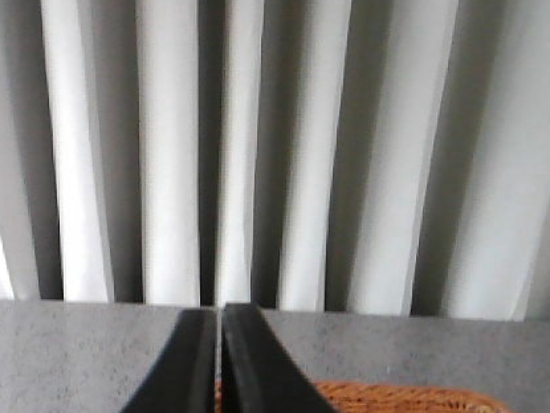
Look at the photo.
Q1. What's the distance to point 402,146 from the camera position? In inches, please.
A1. Point 402,146 sits about 25.2 in away.

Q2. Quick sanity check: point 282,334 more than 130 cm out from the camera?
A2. Nope.

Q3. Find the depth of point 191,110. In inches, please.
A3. About 24.8 in.

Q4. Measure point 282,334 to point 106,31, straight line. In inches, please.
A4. They're about 13.9 in apart.

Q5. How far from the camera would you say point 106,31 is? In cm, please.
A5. The depth is 61.3 cm.

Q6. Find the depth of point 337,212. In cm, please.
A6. About 69.6 cm from the camera.

